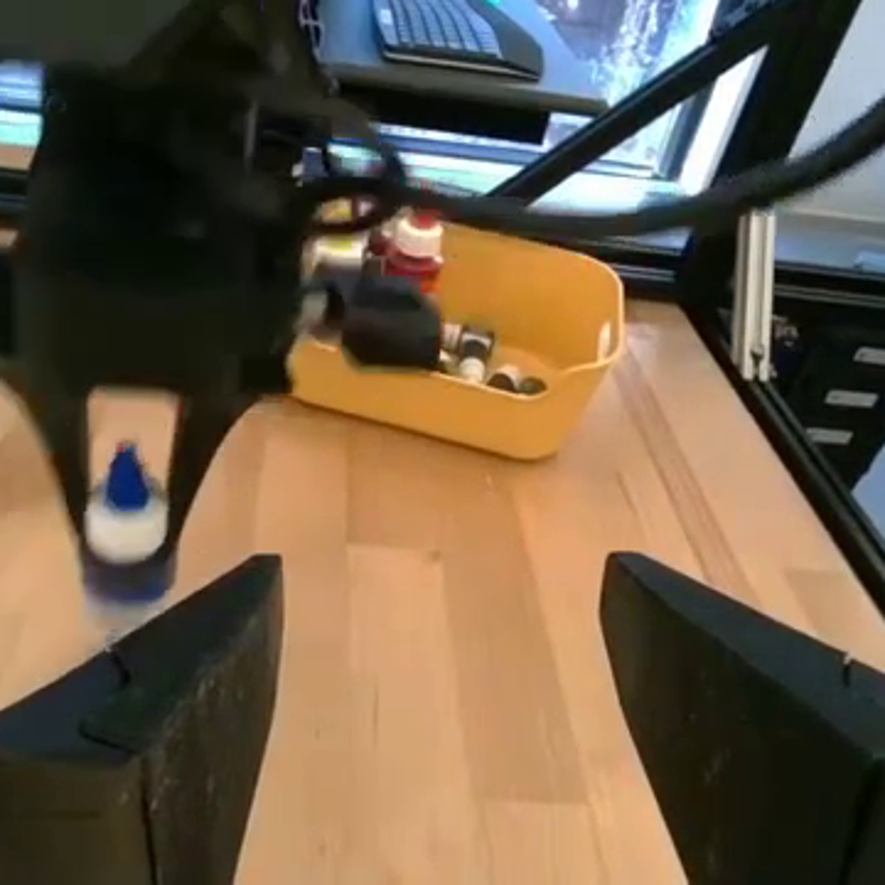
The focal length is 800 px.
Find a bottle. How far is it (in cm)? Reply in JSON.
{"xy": [126, 507], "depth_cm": 25.8}
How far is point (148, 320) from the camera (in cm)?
18.9
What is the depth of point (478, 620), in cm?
37.8
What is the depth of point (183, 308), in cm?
18.6
